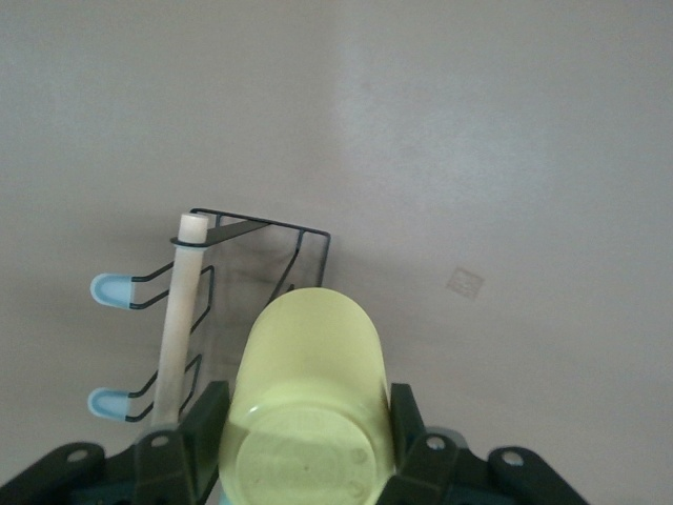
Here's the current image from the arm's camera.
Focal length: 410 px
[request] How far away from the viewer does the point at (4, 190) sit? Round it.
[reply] 39 cm
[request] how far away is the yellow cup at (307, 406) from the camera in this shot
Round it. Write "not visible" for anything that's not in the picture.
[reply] 12 cm
